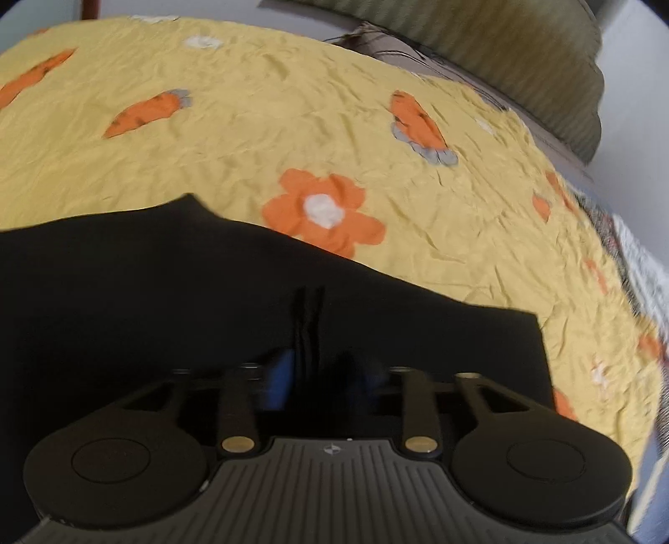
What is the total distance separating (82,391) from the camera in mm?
108

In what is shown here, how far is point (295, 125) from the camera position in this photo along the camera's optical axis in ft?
0.935

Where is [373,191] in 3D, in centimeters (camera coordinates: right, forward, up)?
(3.7, 27.1, 7.9)

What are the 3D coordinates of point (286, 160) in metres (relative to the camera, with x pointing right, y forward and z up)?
(-0.039, 0.251, 0.101)

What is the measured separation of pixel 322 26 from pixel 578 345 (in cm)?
129.0

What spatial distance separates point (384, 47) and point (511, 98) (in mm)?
831

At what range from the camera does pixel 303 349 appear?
163 mm

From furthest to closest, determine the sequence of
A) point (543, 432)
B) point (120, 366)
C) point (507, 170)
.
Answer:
point (507, 170) → point (120, 366) → point (543, 432)

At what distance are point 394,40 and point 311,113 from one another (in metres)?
0.847

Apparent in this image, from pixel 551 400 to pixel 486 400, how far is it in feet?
0.596

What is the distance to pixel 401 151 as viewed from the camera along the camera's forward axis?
0.330 meters

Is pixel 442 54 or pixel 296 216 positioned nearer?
pixel 296 216

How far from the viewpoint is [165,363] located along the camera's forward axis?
0.133 metres

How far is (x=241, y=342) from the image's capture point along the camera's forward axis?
0.506ft

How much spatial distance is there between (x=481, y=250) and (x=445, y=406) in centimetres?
24.8

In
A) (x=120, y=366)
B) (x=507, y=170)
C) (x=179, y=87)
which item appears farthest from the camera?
(x=507, y=170)

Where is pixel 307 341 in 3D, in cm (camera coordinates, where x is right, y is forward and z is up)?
(-1.3, 16.3, -3.2)

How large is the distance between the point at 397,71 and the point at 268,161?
19.04 inches

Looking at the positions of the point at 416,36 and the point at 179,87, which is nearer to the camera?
the point at 179,87

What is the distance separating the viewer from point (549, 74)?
1007mm

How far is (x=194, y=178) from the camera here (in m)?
0.208

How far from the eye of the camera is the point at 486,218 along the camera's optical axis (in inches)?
13.02

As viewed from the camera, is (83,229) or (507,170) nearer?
(83,229)
